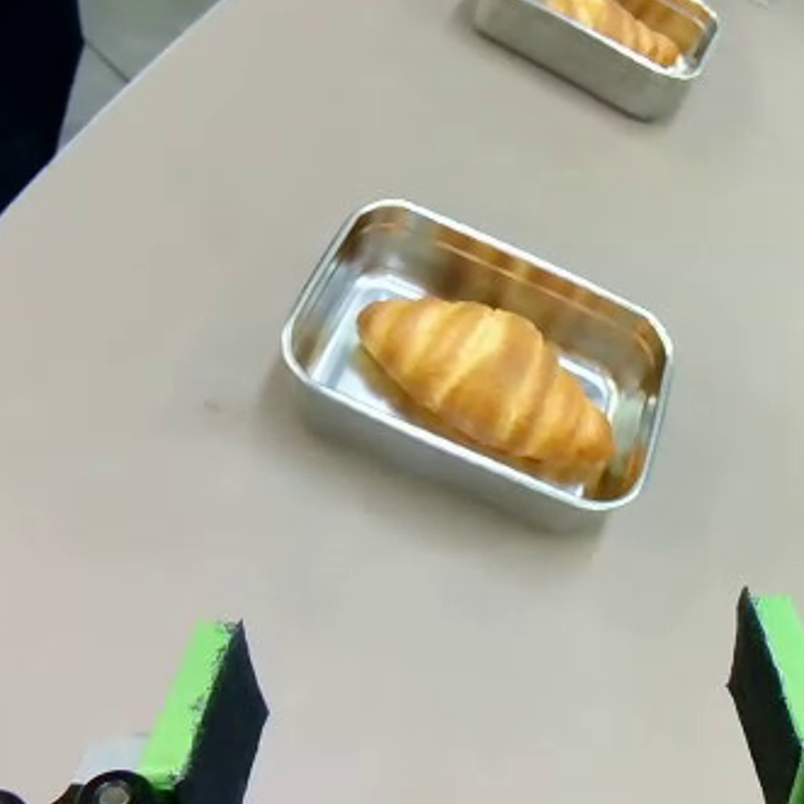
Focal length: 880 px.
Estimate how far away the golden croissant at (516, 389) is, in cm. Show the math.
Actual size ~ 14.9 cm
Edges: (367, 306), (613, 444)
Size in the image = sqrt((613 - 367)**2 + (444 - 306)**2) = 282 px
Depth = focal length * actual size / size in the image = 880 * 14.9 / 282 = 46.5 cm
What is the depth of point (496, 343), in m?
0.45
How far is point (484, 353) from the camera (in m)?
0.44
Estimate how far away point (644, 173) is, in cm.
61.8
